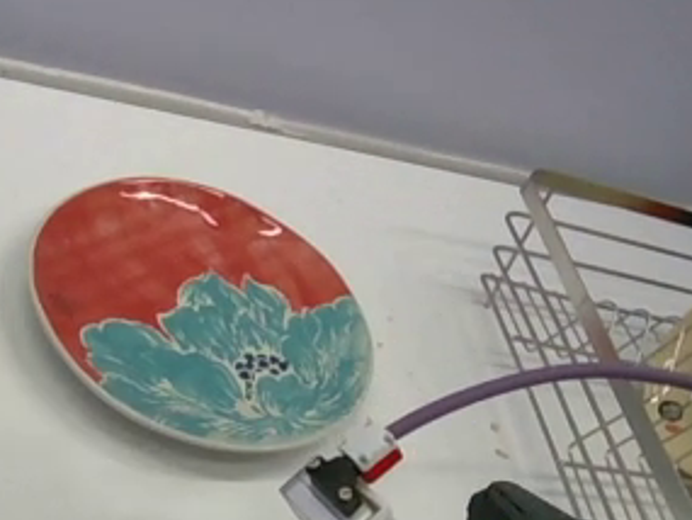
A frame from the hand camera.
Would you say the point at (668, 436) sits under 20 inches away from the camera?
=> No.
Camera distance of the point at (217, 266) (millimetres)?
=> It's about 610 millimetres away.
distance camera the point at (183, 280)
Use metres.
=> 0.587 metres or so.
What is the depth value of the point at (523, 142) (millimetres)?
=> 930 millimetres, roughly.
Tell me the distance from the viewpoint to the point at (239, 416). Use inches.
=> Maybe 20.5 inches.
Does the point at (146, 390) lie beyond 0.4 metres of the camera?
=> Yes.
